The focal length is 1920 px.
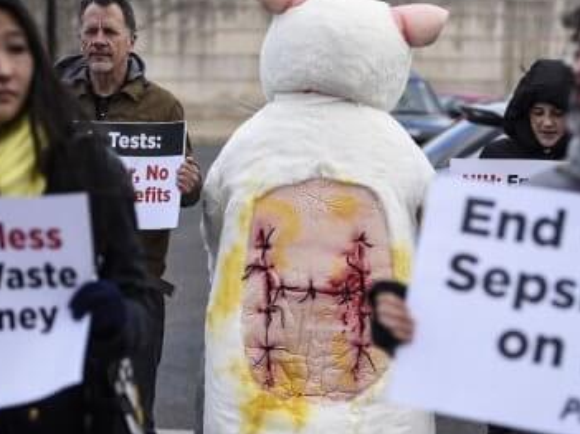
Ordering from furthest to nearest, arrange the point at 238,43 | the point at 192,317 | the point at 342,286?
the point at 238,43 → the point at 192,317 → the point at 342,286

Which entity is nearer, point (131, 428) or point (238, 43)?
point (131, 428)

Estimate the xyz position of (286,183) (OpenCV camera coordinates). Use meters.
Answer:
(-0.01, -0.11, 6.24)

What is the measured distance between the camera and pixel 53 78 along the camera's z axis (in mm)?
3837

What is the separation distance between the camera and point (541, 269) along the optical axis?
138 inches

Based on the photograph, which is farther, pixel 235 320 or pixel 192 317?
pixel 192 317

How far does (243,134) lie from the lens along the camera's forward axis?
21.0 ft

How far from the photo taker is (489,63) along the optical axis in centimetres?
4329

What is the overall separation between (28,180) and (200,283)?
10745 millimetres

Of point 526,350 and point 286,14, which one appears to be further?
point 286,14

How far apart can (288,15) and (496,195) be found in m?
3.00

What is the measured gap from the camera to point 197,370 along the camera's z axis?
1090 cm

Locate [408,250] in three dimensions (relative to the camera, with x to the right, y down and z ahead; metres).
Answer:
(0.39, 0.11, 6.27)

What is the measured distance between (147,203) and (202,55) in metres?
30.7

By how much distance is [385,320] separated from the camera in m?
3.47

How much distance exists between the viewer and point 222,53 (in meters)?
37.5

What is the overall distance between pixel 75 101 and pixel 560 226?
3.44 feet

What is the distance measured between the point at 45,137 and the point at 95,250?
0.24 meters

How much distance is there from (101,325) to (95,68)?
323cm

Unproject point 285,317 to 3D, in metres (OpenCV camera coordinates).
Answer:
(-0.02, 0.33, 6.21)

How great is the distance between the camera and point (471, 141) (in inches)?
531

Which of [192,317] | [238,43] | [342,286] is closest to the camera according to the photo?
[342,286]

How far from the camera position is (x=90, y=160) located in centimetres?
380
